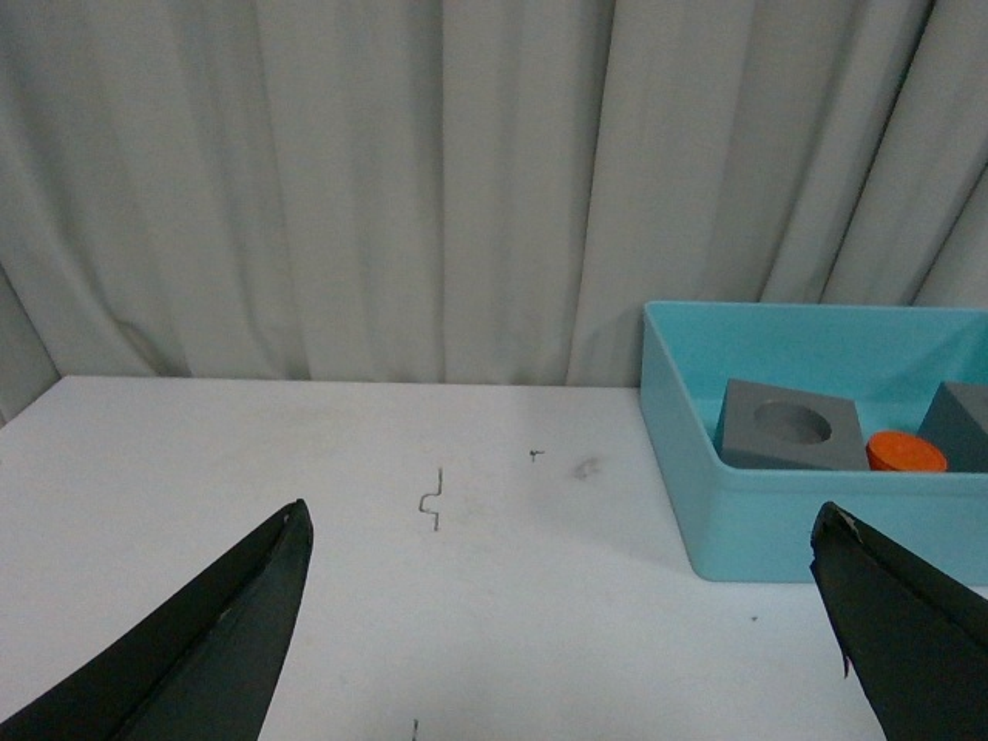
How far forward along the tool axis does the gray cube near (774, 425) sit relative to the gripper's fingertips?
Around 282 millimeters.
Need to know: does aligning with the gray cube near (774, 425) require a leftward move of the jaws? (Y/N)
N.
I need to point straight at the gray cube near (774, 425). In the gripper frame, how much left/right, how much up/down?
191 millimeters right, then 176 millimeters down.
